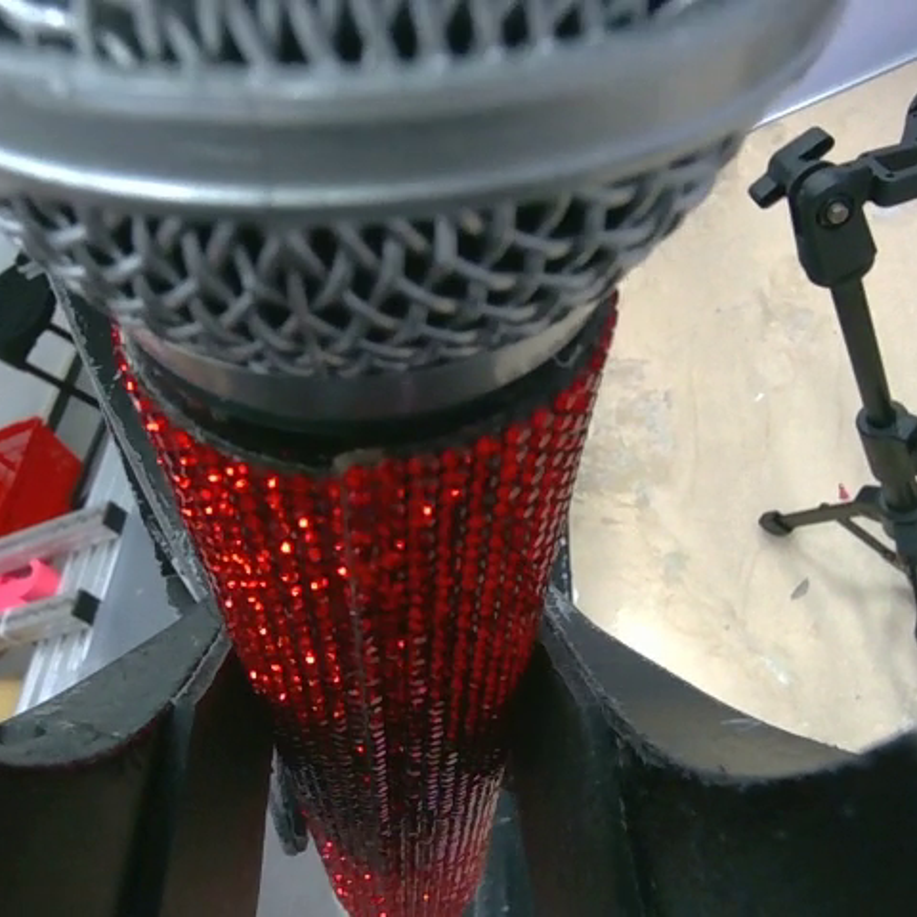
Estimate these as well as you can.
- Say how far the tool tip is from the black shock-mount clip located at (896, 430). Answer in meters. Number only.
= 0.269
